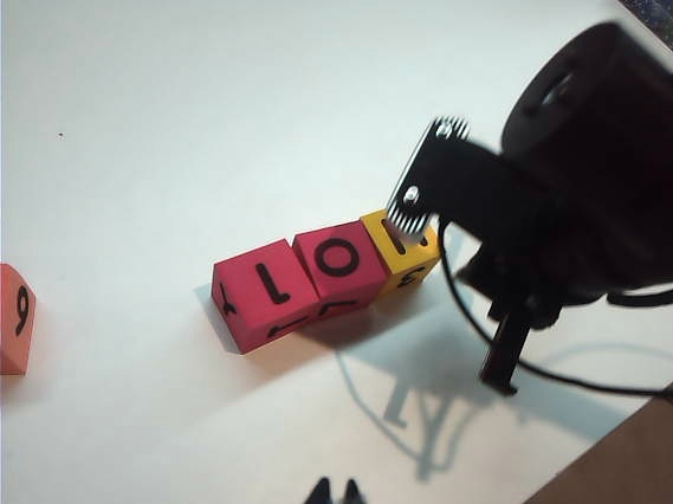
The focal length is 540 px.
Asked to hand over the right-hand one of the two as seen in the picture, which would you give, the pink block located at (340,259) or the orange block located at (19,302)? The pink block.
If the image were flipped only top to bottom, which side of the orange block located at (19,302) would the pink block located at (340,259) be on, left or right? Right.
